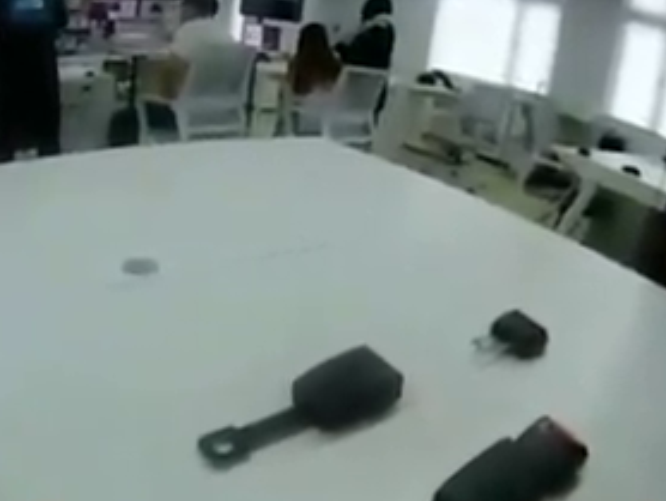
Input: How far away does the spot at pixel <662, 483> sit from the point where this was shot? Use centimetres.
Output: 31.1 centimetres
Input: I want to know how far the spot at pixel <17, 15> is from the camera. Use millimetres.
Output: 2135 millimetres
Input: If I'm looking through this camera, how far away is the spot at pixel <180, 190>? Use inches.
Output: 31.5 inches
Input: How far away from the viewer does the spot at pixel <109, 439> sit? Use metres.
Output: 0.299 metres
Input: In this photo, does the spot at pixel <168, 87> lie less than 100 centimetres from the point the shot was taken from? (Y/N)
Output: N
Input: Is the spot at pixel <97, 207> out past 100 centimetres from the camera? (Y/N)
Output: N
